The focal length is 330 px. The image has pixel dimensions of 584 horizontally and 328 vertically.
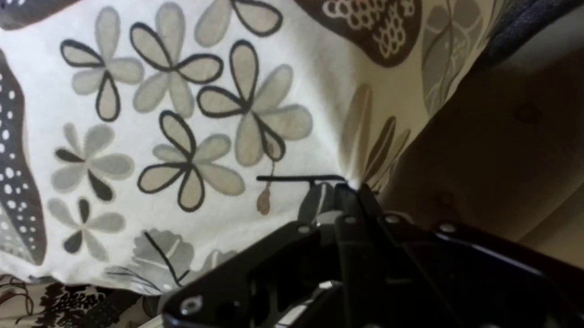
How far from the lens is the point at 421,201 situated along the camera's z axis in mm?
543

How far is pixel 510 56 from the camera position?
0.46m

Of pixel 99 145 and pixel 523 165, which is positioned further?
pixel 523 165

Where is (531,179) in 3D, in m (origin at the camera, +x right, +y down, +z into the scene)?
(0.331, 0.019, 0.466)

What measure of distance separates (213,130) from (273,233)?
0.06 m

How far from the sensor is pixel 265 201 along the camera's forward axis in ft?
0.53

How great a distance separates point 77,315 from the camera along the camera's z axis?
2.096 ft

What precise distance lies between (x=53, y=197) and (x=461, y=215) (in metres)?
0.52

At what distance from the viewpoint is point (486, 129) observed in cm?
49.0

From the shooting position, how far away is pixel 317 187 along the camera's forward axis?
155 millimetres

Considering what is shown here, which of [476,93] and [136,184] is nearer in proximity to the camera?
[136,184]

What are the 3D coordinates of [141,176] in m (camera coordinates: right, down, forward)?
(-0.074, 0.005, 0.162)

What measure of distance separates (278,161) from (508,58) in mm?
452

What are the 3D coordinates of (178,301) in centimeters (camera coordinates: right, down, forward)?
(-3.0, 3.5, 8.7)

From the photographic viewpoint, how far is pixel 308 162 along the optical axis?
152mm

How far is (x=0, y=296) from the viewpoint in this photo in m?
0.61

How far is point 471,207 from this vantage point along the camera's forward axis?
0.51m

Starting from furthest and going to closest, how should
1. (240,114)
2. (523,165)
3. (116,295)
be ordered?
(116,295), (523,165), (240,114)

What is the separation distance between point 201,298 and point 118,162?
101 mm

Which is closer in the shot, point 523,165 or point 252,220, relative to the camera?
point 252,220

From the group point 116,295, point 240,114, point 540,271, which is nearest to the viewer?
point 540,271

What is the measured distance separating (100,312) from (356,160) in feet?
2.34
